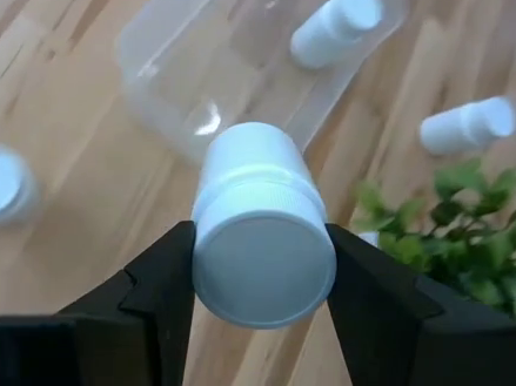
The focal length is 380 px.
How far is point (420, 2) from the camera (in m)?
0.411
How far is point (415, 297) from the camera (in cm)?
6.6
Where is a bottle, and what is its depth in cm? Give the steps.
Position in the image: (350, 14)
Edges: (319, 8), (353, 45)
Apparent span = sqrt((353 - 319)^2 + (45 - 8)^2) = 50 px
True span ≈ 4.0 cm
Depth = focal length * true span / apparent span = 380 * 4.0 / 50 = 30.4 cm
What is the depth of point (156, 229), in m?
0.284
